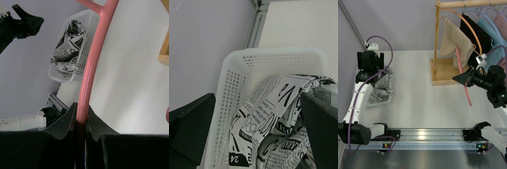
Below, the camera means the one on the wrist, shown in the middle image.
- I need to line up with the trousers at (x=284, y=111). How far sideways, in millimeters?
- right: 48 mm
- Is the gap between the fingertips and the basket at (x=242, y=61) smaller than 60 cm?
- yes
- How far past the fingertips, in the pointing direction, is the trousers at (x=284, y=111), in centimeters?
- approximately 3.9 cm
